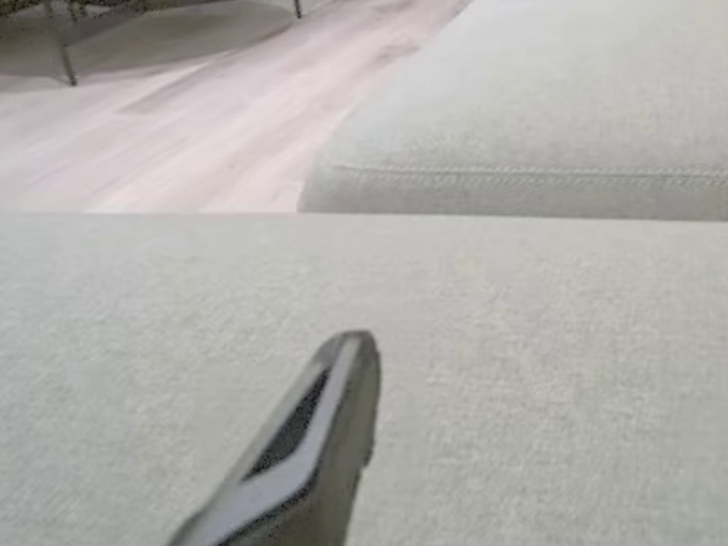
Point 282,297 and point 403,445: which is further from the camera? point 282,297
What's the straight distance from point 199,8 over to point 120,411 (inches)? around 112.7 inches
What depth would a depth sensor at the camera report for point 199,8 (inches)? around 119.7 inches
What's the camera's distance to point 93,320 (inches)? around 17.0 inches
